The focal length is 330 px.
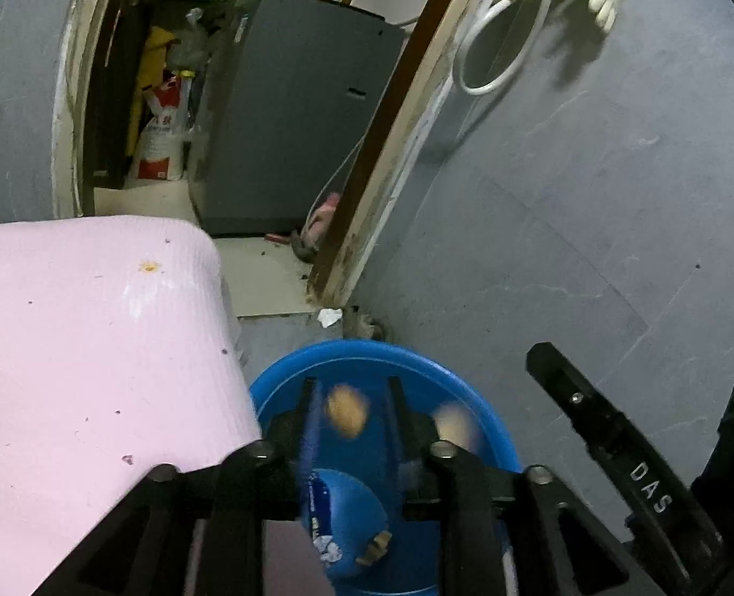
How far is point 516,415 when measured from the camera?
0.62m

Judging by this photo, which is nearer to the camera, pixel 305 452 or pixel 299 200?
pixel 305 452

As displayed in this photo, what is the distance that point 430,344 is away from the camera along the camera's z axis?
32.76 inches

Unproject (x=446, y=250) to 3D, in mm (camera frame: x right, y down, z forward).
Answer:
(195, -116, 777)

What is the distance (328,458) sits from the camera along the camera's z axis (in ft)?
1.50

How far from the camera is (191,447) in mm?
114

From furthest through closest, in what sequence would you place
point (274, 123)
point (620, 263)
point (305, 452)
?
point (274, 123) → point (620, 263) → point (305, 452)

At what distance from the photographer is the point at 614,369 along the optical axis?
449 millimetres

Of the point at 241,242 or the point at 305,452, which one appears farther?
the point at 241,242

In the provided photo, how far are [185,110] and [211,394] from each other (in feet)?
4.83

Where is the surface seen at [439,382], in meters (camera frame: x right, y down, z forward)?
(0.082, 0.094, 0.354)

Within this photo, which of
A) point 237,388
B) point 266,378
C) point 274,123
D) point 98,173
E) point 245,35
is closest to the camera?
point 237,388

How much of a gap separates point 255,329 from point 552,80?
37.44 inches

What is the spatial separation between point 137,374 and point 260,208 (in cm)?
101.8

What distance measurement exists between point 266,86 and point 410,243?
2.019ft

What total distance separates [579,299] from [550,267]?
89mm

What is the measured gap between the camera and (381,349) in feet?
1.17

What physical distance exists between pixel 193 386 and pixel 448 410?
29.0 centimetres

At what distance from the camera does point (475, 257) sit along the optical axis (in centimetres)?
71.1

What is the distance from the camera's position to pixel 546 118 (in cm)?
52.4

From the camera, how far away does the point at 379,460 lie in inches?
17.26

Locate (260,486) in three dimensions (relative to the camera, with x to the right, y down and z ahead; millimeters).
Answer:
(-24, 44, 64)

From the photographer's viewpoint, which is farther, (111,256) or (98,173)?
(98,173)
